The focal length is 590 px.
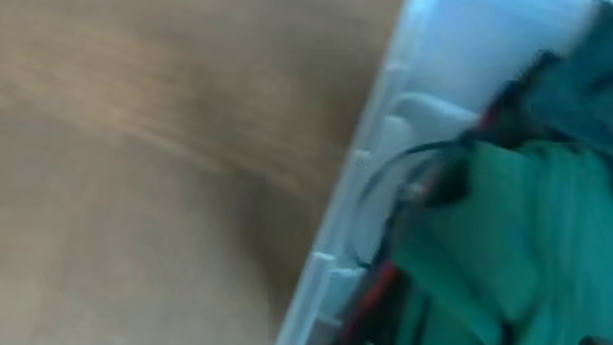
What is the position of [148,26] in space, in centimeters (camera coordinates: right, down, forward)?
(-11.7, -10.8, 43.0)

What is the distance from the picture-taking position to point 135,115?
40.4 centimetres

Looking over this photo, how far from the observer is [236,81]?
1.386 ft

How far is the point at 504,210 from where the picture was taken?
10.02 inches

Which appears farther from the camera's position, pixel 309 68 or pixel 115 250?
pixel 309 68

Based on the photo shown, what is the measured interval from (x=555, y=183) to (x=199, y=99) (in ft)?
0.80

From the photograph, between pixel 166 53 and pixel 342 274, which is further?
pixel 166 53

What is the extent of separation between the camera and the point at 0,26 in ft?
1.36

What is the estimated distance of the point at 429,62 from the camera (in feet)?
1.35

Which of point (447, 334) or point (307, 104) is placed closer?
point (447, 334)

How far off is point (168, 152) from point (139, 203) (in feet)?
0.13

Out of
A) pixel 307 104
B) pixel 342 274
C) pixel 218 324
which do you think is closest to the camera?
pixel 342 274

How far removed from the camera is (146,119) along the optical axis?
1.324 ft

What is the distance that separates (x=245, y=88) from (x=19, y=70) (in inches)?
6.32

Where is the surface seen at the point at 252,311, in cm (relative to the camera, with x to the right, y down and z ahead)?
(-3.4, 8.6, 36.8)

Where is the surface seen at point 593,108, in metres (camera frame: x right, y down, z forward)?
(0.138, -0.031, 0.292)

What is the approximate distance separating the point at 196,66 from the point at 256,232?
13.0cm

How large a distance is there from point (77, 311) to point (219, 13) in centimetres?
23.4

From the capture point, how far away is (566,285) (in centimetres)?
25.1

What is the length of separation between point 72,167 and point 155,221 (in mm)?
69

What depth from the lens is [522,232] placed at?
9.92 inches

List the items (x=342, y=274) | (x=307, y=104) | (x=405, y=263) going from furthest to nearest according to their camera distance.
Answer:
(x=307, y=104) → (x=342, y=274) → (x=405, y=263)

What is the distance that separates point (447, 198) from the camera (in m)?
0.27
